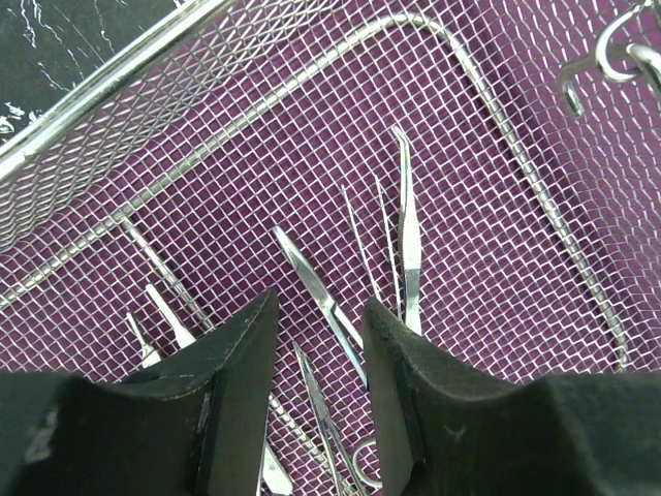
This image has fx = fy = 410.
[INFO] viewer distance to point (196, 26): 11cm
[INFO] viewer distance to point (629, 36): 11cm
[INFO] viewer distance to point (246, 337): 10cm
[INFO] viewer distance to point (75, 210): 17cm
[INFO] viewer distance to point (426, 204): 18cm
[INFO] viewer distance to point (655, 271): 17cm
